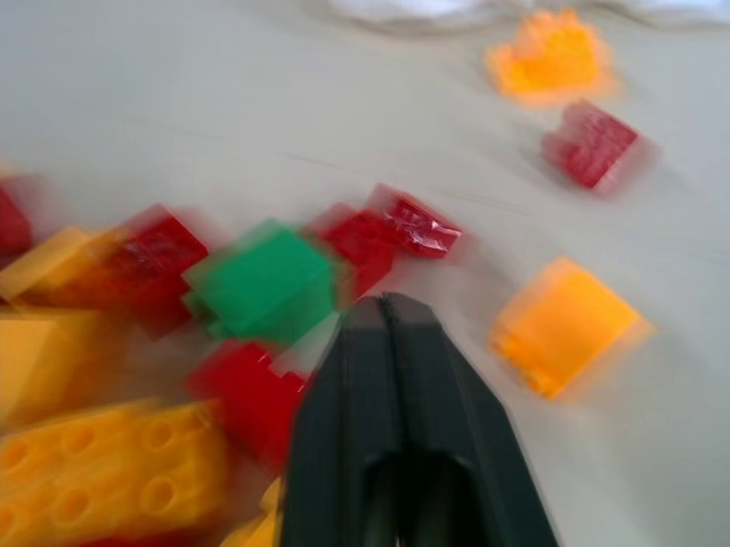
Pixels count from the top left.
Edge to edge, the green block near (267, 290) spans 43 mm.
The distance between the lens and the green block near (267, 290) is 144 mm.
